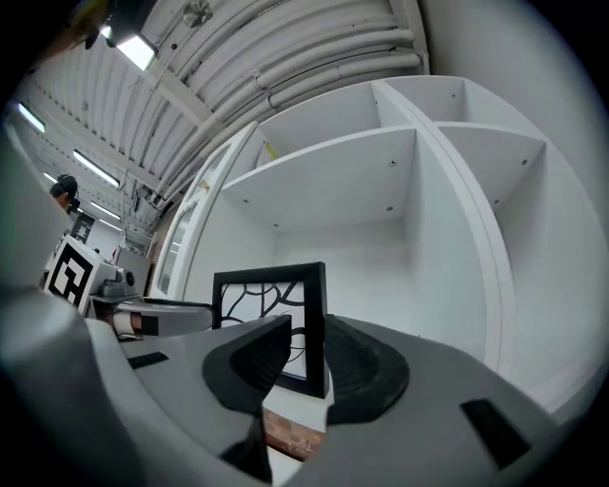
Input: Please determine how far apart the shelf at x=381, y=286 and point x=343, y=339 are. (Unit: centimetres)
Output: ~26 centimetres
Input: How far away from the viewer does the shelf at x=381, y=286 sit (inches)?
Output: ~11 inches
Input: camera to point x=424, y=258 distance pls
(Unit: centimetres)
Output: ~19 centimetres
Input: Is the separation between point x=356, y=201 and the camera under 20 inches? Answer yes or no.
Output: yes
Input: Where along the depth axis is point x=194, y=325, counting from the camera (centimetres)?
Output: ~11 centimetres
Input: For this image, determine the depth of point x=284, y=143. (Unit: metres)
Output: ~0.46 metres
